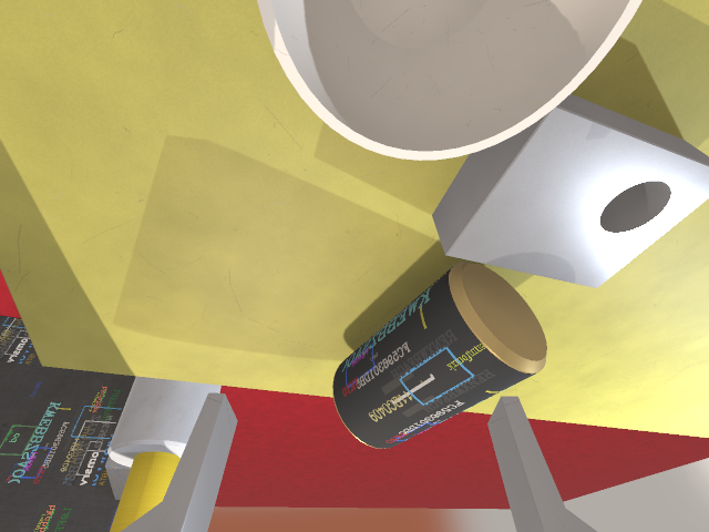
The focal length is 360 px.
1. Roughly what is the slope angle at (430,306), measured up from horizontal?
85 degrees
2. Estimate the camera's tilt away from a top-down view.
46 degrees
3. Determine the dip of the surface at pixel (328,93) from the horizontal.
80 degrees
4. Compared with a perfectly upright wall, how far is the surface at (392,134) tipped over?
8 degrees
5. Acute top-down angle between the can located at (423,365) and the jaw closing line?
56 degrees
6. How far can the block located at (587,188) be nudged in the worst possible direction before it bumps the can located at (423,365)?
0.6 in
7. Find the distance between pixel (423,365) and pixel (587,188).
4.2 in
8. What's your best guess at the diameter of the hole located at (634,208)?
1.0 in
